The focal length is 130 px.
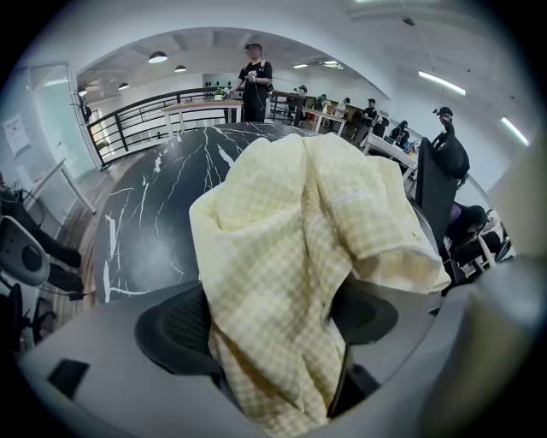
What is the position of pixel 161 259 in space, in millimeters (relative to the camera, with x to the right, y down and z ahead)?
(-109, 42, 99)

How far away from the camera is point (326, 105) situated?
8.430 feet

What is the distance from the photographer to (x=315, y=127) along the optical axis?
2629 millimetres

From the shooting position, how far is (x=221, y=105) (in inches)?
49.96

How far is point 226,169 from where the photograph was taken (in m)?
0.213

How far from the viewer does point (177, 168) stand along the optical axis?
199 millimetres

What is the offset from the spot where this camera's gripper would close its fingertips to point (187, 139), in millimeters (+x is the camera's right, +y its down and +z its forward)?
(-256, -278, 192)

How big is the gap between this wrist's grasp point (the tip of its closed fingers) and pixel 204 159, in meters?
0.251

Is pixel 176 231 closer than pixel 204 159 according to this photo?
Yes

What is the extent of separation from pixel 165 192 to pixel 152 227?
62 mm

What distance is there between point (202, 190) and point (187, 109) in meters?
1.792

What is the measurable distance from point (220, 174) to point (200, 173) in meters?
0.036

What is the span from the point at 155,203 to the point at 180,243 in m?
0.084

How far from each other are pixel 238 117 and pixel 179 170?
1898 mm

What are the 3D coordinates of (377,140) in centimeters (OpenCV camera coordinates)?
(157.9, -114.9, 147.5)

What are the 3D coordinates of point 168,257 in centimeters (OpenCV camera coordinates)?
(-10.1, 4.0, 10.3)

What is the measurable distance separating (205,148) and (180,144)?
3.56 inches

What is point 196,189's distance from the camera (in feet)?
0.555

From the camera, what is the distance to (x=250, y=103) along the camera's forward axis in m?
1.604

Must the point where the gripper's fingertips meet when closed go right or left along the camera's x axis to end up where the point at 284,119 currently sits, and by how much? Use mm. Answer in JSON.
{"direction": "right", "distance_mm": 338}

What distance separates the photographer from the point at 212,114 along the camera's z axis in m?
2.391

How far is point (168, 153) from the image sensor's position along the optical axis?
234 millimetres

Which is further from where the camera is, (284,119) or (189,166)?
(284,119)

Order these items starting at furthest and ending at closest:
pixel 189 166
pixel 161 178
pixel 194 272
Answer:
1. pixel 189 166
2. pixel 161 178
3. pixel 194 272

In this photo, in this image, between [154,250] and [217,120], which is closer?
[154,250]

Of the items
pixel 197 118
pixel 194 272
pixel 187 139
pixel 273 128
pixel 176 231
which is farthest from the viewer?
pixel 197 118
